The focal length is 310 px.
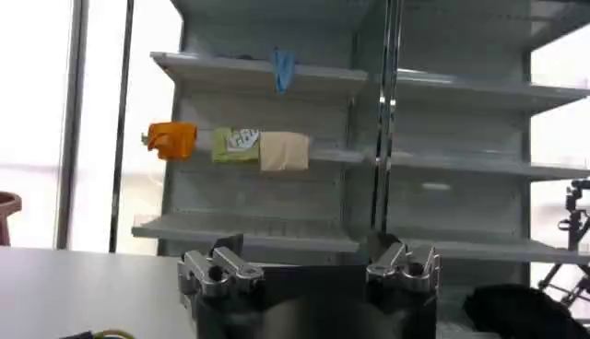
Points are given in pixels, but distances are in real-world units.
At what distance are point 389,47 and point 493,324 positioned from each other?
1.159 metres

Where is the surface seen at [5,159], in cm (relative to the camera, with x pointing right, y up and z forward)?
(-173.3, 9.2, 179.2)

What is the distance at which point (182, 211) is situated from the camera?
1552mm

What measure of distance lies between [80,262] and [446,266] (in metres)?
1.536

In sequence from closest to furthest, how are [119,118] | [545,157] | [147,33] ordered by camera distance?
[119,118]
[545,157]
[147,33]

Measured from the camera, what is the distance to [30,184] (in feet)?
5.891

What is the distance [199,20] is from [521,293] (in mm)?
1990

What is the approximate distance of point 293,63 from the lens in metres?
1.234

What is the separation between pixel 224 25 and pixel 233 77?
17.47 inches

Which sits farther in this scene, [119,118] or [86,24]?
[86,24]

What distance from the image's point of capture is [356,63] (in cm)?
151.2

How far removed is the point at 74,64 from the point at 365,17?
1.660m

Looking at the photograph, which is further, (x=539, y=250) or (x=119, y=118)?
(x=539, y=250)

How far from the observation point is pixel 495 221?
1.598 metres

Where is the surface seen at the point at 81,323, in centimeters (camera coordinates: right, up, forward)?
(-27.7, -18.9, 38.5)

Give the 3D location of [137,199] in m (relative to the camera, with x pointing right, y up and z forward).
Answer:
(-0.932, -0.139, 1.762)

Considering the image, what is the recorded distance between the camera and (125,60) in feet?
3.546

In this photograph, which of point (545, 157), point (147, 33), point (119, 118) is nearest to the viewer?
point (119, 118)

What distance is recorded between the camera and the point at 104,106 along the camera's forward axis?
5.823ft

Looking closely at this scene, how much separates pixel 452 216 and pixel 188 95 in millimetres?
1516

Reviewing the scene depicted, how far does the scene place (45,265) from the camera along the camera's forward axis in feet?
1.873

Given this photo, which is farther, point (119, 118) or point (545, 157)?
point (545, 157)

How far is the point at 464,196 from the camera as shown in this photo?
5.223 ft
